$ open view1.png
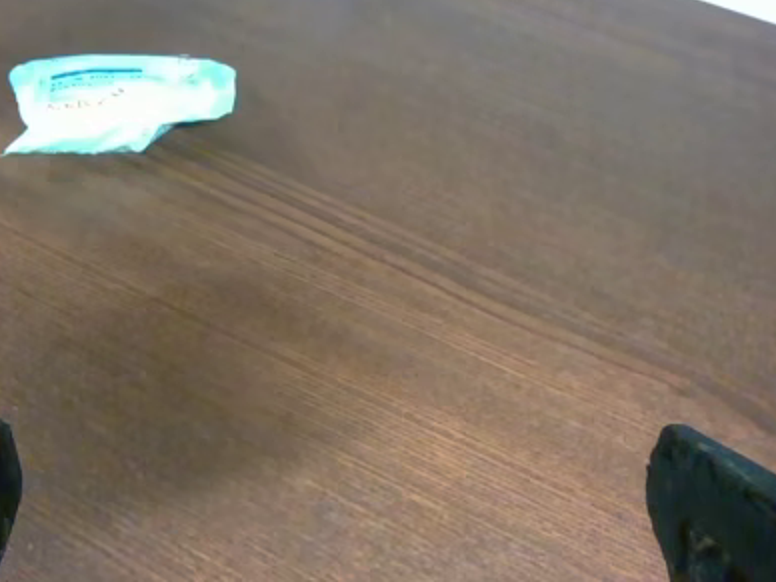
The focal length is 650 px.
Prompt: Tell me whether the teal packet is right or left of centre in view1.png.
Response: Left

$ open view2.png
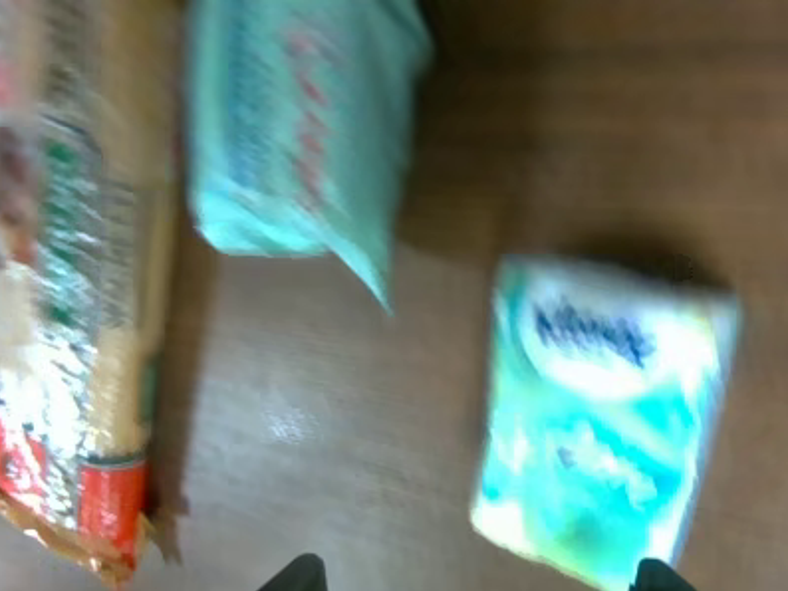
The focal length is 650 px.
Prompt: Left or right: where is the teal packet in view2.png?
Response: Right

